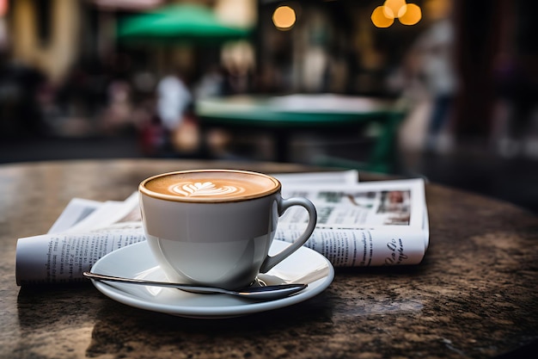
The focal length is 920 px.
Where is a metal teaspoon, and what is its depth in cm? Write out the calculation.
Position in the image: (201, 289)
Edges: (82, 274), (304, 287)
Span in pixels = sqrt((304 - 82)**2 + (287 - 274)**2) = 222 px
Actual span ~ 13.6 cm
Depth = focal length * actual span / span in pixels = 920 * 13.6 / 222 = 56.4 cm
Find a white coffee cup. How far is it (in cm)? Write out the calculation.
Position in the image: (216, 225)
Edges: (142, 218), (312, 230)
Span in pixels = sqrt((312 - 142)**2 + (230 - 218)**2) = 170 px
Actual span ~ 10.7 cm
Depth = focal length * actual span / span in pixels = 920 * 10.7 / 170 = 57.9 cm
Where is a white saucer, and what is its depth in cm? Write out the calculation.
Position in the image: (208, 304)
Edges: (94, 285), (332, 280)
Span in pixels = sqrt((332 - 94)**2 + (285 - 280)**2) = 238 px
Actual span ~ 15.2 cm
Depth = focal length * actual span / span in pixels = 920 * 15.2 / 238 = 58.8 cm
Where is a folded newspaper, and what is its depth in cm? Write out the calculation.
Position in the image: (335, 232)
Edges: (19, 246), (424, 212)
Span in pixels = sqrt((424 - 19)**2 + (246 - 212)**2) = 406 px
Actual span ~ 31.6 cm
Depth = focal length * actual span / span in pixels = 920 * 31.6 / 406 = 71.6 cm
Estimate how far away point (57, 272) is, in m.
0.615
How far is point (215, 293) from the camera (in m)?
0.578
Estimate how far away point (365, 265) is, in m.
0.659
